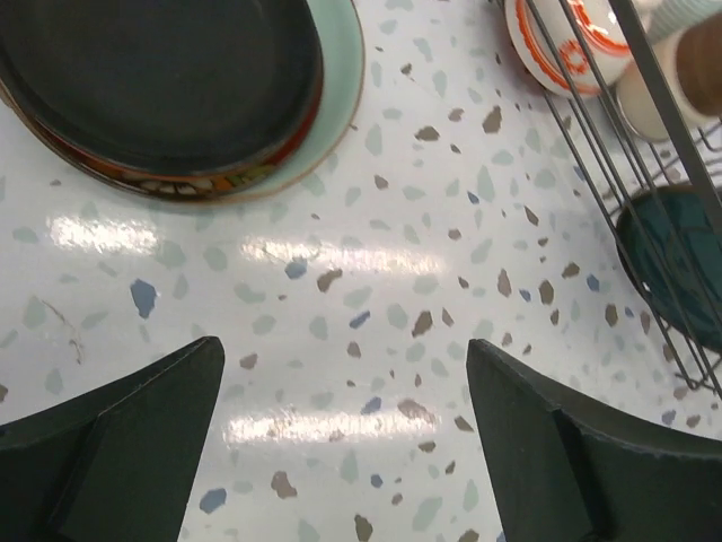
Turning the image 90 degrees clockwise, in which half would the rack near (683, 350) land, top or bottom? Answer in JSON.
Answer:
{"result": "bottom"}
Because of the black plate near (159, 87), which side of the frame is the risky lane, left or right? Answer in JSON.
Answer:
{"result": "left"}
